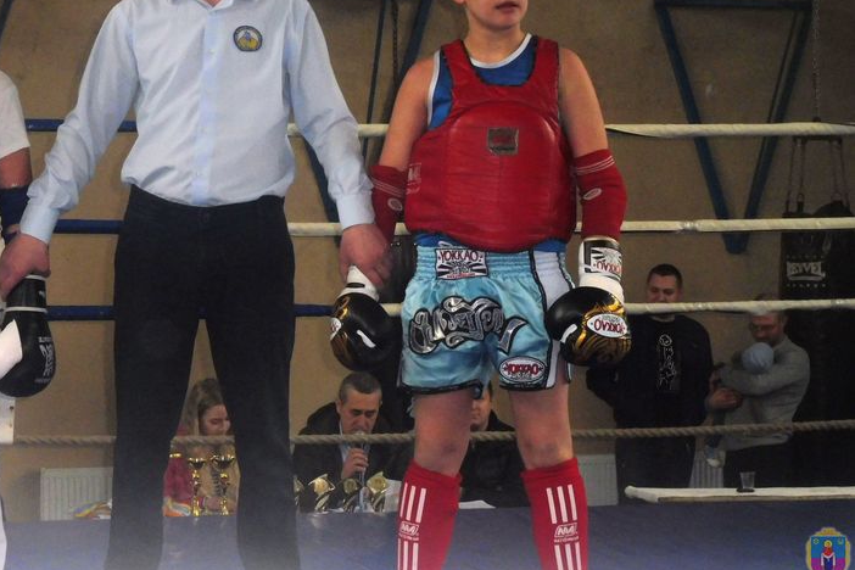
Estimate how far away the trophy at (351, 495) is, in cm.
790.0
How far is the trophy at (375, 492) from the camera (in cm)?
790.0
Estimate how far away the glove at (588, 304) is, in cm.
440.0
